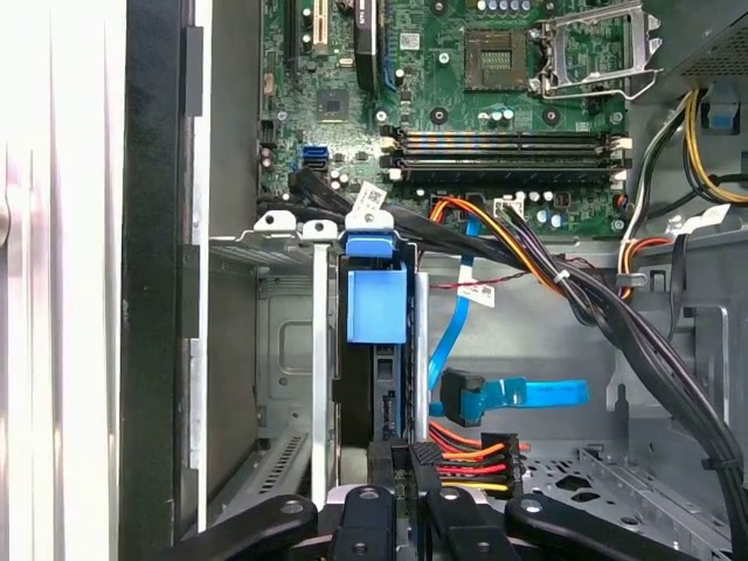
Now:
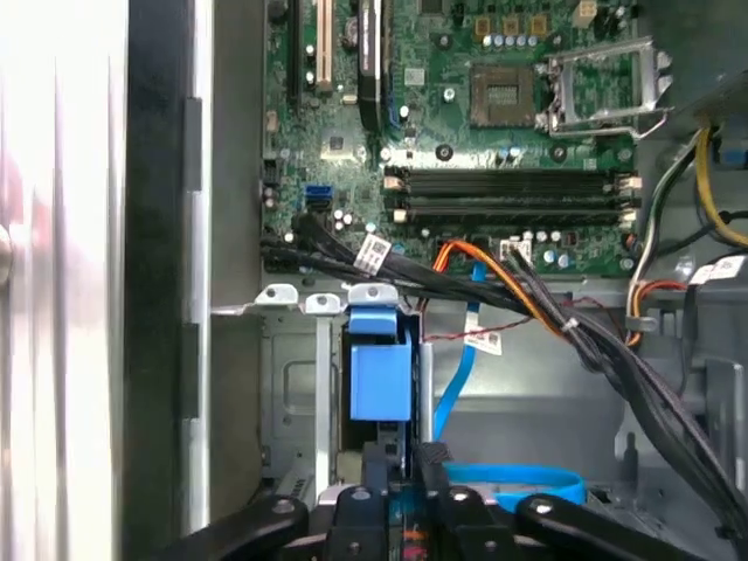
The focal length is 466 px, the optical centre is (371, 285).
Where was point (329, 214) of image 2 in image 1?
[325, 174]
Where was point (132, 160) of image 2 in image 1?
[134, 84]
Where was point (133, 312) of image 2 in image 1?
[135, 232]
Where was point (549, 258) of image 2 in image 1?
[542, 218]
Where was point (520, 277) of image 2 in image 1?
[514, 231]
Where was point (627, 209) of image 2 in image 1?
[617, 169]
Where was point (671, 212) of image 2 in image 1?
[661, 175]
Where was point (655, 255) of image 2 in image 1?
[645, 216]
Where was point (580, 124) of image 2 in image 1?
[572, 87]
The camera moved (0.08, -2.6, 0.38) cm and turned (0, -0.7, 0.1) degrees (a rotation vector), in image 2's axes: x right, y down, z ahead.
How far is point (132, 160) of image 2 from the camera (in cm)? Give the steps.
Match in image 1: (134, 84)
Lens distortion: small
Corrected for the turn = (134, 84) rotated by (0, 0.7, -0.1) degrees = (141, 86)
Disparity in y = 86 − 160 = -74 px
Pixels from centre = 86 − 285 = -199 px
Depth = (focal length × move down − pixels from centre × move ahead) ÷ disparity = (466 × (-2.6) − (-199) × 0.38) ÷ (-74) = (-1211.6 − (-75.62)) ÷ (-74) = -1135.98 ÷ (-74) = 15.4 cm
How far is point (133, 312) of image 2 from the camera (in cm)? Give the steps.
Match in image 1: (135, 232)
Lens distortion: small
Corrected for the turn = (135, 232) rotated by (0, 0.7, -0.1) degrees = (142, 233)
Disparity in y = 233 − 312 = -79 px
Pixels from centre = 233 − 285 = -52 px
Depth = (focal length × move down − pixels from centre × move ahead) ÷ disparity = (466 × (-2.6) − (-52) × 0.38) ÷ (-79) = (-1211.6 − (-19.76)) ÷ (-79) = -1191.84 ÷ (-79) = 15.1 cm
